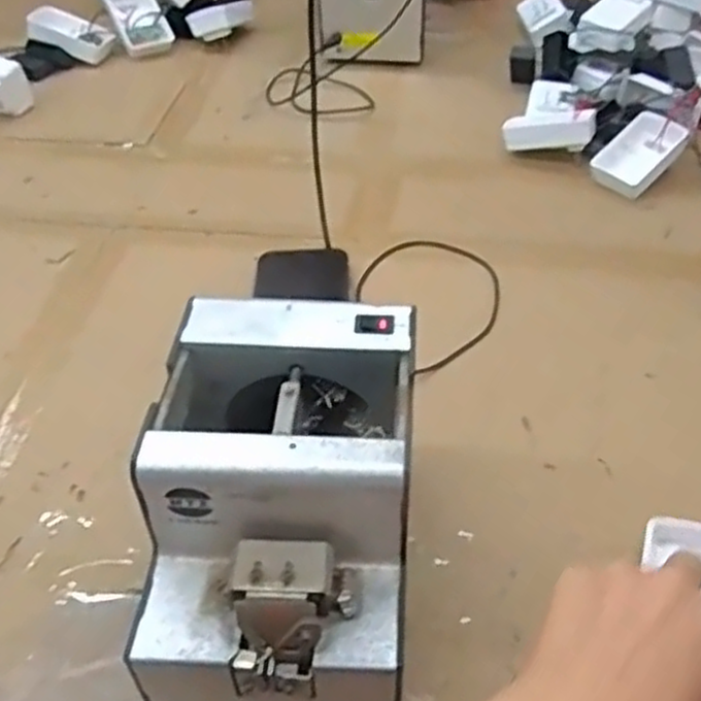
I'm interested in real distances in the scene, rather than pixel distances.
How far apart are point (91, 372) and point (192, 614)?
276 millimetres

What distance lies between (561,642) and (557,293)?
0.398 meters

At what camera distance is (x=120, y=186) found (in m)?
0.774

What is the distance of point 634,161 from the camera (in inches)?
29.98

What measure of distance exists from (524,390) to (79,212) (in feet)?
1.471

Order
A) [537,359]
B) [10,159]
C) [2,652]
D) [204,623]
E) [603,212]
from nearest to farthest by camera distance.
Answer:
[204,623], [2,652], [537,359], [603,212], [10,159]

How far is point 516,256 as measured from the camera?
0.694 meters

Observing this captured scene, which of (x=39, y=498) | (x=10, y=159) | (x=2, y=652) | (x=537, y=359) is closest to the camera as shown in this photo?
(x=2, y=652)

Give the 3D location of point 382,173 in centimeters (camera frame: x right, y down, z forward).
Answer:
(3.4, -18.0, 79.2)

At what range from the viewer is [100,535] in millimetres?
503

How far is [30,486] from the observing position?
532mm

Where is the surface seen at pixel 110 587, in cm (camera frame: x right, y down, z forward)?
(-14.0, 13.9, 48.0)

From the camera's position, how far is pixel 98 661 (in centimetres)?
44.2

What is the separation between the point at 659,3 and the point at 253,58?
19.30 inches

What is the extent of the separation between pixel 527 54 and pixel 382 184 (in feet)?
0.919

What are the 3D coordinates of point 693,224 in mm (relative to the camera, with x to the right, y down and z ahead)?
(324, -119, 716)

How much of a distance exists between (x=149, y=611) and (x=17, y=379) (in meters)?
0.283

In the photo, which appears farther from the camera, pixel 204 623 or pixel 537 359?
pixel 537 359

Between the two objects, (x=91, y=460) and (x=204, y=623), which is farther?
(x=91, y=460)

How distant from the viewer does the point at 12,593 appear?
479 millimetres

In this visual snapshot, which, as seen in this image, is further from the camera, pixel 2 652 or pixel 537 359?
pixel 537 359

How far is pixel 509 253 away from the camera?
2.287 feet

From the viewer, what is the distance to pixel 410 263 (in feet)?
2.241
